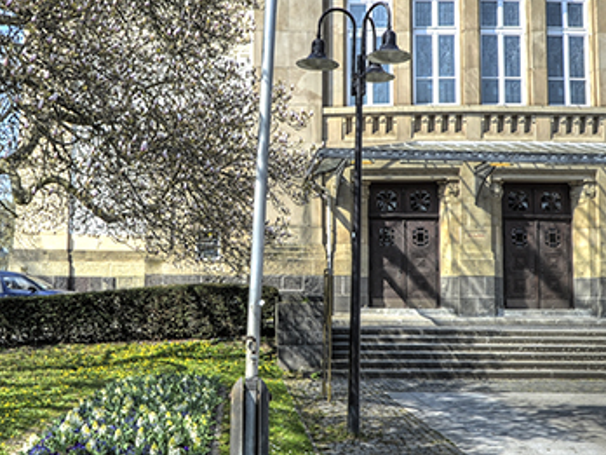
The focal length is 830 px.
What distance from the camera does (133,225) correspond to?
11.4 m

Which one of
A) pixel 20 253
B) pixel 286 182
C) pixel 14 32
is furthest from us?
pixel 20 253

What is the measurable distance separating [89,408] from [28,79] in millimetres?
4451

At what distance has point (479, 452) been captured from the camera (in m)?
9.81

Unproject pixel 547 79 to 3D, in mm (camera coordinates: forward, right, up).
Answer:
(23537, 6941, 4262)

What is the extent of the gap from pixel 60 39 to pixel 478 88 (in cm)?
1716

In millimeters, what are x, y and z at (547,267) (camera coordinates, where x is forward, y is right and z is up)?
(23444, 6781, -1053)

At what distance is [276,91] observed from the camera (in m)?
15.8

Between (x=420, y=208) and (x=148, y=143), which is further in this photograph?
(x=420, y=208)

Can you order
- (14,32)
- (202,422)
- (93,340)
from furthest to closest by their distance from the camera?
(93,340) → (202,422) → (14,32)

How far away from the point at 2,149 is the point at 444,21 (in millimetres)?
15291

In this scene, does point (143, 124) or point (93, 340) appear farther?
point (93, 340)

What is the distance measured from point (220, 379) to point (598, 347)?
8.56m

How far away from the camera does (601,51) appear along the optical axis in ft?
76.9

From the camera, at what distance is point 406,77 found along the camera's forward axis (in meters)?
23.2

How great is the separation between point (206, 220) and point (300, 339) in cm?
559

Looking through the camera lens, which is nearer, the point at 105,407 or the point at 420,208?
the point at 105,407

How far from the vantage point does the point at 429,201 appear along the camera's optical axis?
2315 cm

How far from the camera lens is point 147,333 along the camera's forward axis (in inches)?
775

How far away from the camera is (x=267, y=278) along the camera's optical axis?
73.6 feet

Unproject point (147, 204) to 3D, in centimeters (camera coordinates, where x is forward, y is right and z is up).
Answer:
(1063, -203, 31)

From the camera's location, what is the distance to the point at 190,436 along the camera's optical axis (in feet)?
28.7

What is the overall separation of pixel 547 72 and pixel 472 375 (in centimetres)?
1086
